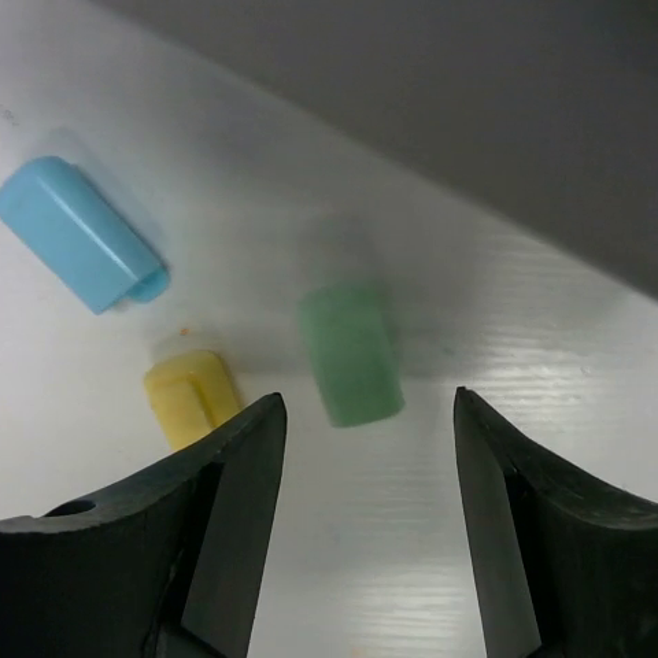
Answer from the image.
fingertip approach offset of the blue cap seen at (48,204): 3 cm
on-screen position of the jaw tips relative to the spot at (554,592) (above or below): above
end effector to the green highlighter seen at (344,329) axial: 2 cm
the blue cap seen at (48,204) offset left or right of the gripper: 8 cm left
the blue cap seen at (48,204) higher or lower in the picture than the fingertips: higher
